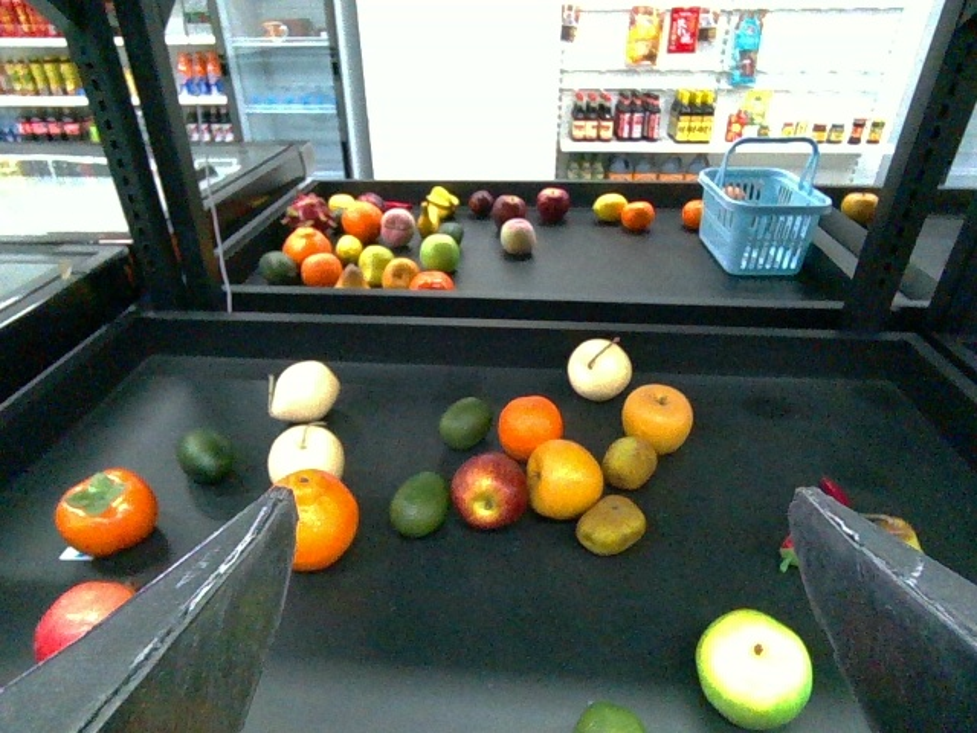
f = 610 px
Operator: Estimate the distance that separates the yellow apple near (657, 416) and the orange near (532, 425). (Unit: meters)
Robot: 0.159
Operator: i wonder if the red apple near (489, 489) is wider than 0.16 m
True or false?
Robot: false
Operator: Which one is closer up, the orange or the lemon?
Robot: orange
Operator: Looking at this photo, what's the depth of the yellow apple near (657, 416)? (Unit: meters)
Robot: 0.752
